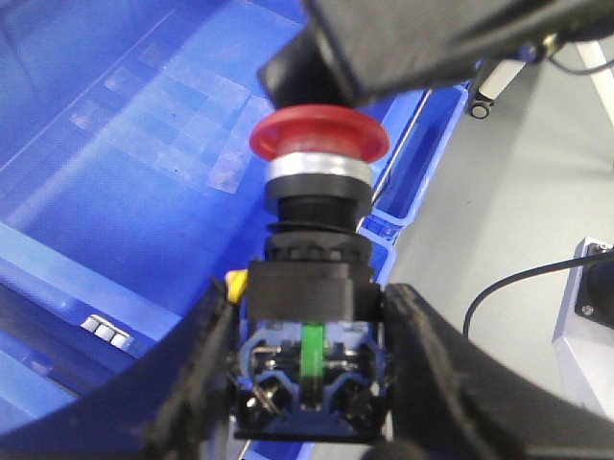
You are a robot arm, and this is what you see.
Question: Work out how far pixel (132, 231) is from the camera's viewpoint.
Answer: 1.4 feet

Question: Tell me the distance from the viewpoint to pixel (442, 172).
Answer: 5.1 feet

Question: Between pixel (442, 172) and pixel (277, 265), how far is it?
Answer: 5.0 feet

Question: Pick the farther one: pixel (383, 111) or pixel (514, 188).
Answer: Pixel (514, 188)

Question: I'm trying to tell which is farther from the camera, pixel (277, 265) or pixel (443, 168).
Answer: Pixel (443, 168)

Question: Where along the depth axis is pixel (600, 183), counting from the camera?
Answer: 5.1 feet

